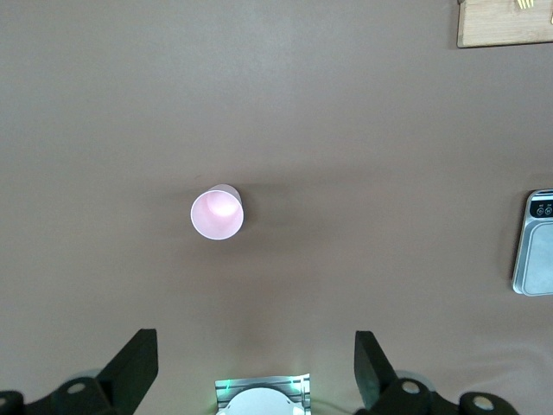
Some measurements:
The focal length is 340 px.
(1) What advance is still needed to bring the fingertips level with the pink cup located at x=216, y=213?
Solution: about 39.1cm
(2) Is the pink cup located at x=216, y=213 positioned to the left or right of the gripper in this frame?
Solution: left
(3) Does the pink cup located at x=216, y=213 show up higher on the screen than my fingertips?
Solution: yes
